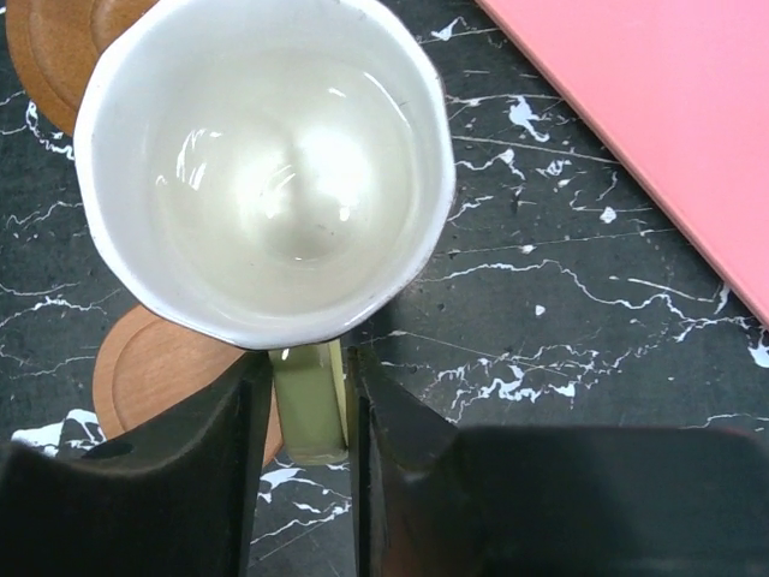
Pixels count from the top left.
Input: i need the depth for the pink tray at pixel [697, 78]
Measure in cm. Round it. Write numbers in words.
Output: twenty-one centimetres
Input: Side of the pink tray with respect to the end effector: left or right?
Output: right
